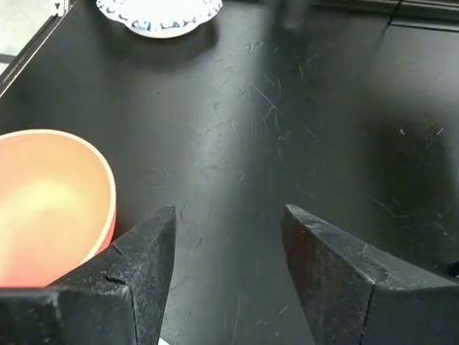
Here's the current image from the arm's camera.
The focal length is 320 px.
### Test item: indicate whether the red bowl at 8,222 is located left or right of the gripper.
left

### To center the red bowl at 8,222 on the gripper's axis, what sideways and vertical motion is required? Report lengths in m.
left 0.192; down 0.089

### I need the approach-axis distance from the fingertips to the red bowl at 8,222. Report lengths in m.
0.157

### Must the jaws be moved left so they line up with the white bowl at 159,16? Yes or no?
Yes

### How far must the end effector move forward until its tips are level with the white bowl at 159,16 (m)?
0.405

